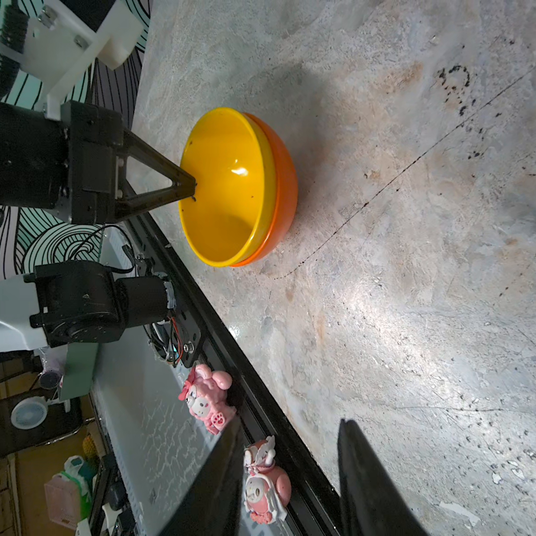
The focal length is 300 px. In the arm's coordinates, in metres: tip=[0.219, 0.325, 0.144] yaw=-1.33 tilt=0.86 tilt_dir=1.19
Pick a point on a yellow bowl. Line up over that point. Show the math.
Yellow bowl: at (228, 215)
Where the gripper would land: (432, 345)
Gap right in the picture ≈ -0.170 m
Gap up in the picture ≈ 0.092 m
Picture right, in the arm's axes = (cos(yaw), sin(yaw)) = (cos(-1.33), sin(-1.33)) = (0.238, -0.971)
Picture up, in the arm's axes = (-sin(yaw), cos(yaw)) = (0.971, 0.238)
Move = gap right * picture right + gap up * picture up = -0.170 * (0.238, -0.971) + 0.092 * (0.971, 0.238) = (0.049, 0.187) m
Goal = tip + move = (0.219, 0.325) + (0.049, 0.187) = (0.268, 0.512) m
Distance to move = sqrt(0.049^2 + 0.187^2) = 0.193 m
Lined up to begin with (within 0.02 m)? 0.193 >= 0.02, so no
